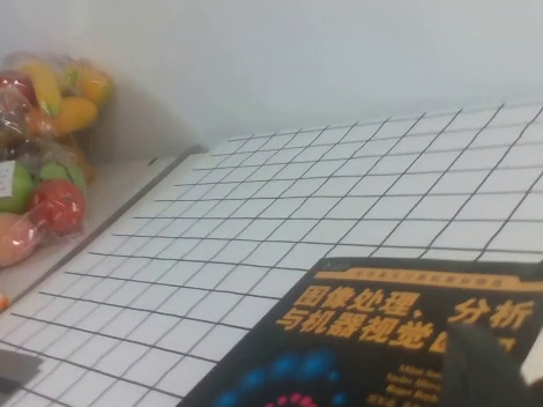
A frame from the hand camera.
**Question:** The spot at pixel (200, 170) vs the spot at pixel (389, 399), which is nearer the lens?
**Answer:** the spot at pixel (389, 399)

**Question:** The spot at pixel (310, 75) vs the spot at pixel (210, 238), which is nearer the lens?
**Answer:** the spot at pixel (210, 238)

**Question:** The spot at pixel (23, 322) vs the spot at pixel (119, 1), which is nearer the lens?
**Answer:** the spot at pixel (23, 322)

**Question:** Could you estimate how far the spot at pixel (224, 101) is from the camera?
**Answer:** approximately 1017 mm

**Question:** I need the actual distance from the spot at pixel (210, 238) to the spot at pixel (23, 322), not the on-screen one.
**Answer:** approximately 230 mm

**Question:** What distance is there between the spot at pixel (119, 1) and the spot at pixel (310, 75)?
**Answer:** approximately 341 mm

